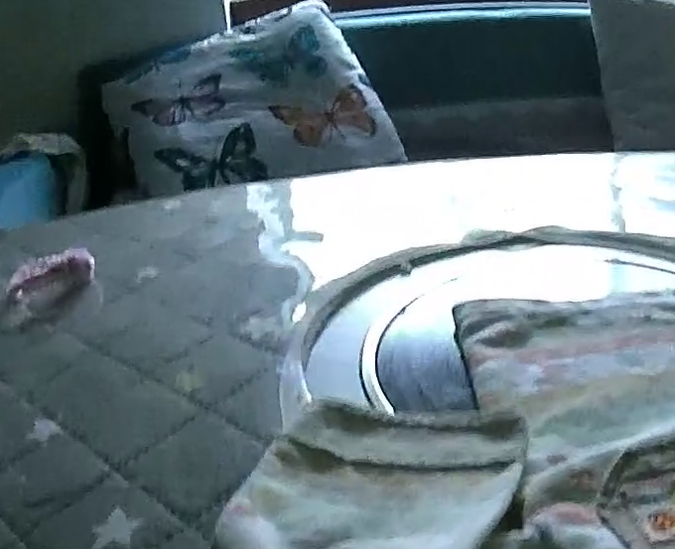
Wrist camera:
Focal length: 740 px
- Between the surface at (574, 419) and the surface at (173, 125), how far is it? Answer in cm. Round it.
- ~149 cm
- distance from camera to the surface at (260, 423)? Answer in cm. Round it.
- ~33 cm
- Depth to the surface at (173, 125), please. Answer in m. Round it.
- ~1.66 m
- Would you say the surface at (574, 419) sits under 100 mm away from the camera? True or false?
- false
